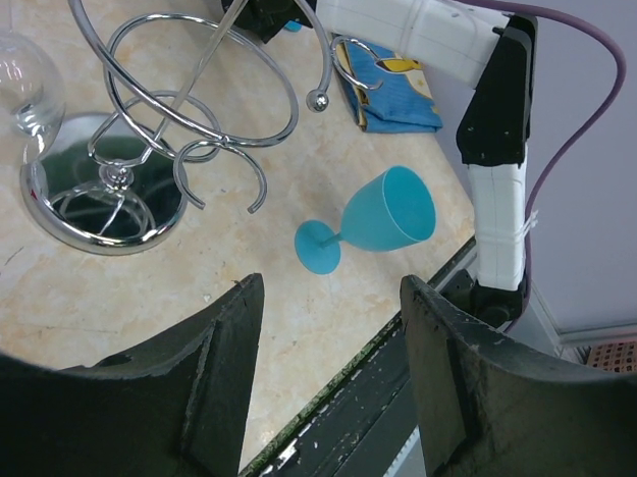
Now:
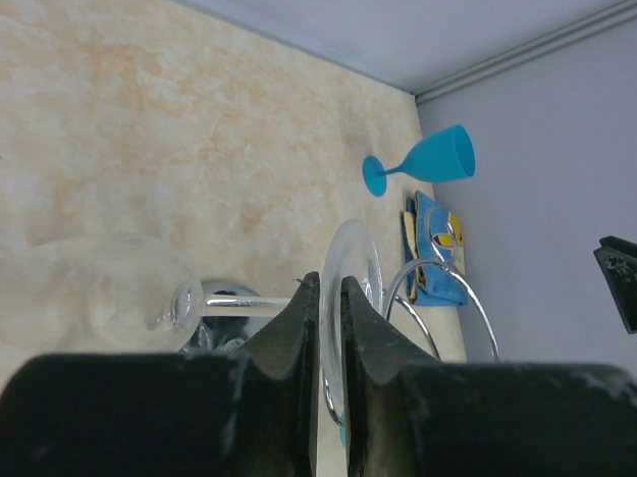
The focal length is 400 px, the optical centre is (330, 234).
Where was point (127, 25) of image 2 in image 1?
out of view
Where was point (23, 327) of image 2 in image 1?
out of view
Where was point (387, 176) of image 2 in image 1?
hidden
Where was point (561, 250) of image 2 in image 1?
hidden
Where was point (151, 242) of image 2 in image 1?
out of view
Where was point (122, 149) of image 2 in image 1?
out of view
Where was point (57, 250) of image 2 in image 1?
out of view
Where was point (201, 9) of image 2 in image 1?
out of view
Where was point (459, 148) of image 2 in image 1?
out of view
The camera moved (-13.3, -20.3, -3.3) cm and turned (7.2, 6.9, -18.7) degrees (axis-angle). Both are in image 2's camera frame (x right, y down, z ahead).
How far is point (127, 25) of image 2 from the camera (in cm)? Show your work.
Same point in image 1: out of view, so can't triangulate
Depth ~ 39.1 cm
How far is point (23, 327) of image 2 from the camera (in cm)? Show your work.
Same point in image 1: out of view, so can't triangulate
Depth ~ 28.8 cm
